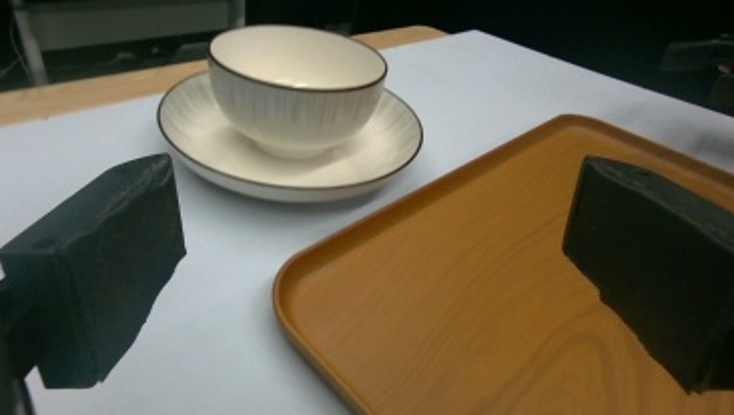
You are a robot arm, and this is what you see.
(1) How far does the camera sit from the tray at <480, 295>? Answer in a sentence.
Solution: Its depth is about 23.3 centimeters.
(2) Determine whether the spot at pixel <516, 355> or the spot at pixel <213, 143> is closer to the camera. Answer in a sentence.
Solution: The spot at pixel <516, 355> is nearer.
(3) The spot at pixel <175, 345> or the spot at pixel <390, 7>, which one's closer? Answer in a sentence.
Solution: It looks like the spot at pixel <175, 345> is nearer.
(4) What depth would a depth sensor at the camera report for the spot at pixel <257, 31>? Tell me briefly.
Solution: About 30.6 centimeters.
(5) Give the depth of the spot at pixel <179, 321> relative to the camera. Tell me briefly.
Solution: Roughly 19.1 centimeters.
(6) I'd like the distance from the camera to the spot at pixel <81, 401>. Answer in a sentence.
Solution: I'd estimate 15.6 centimeters.
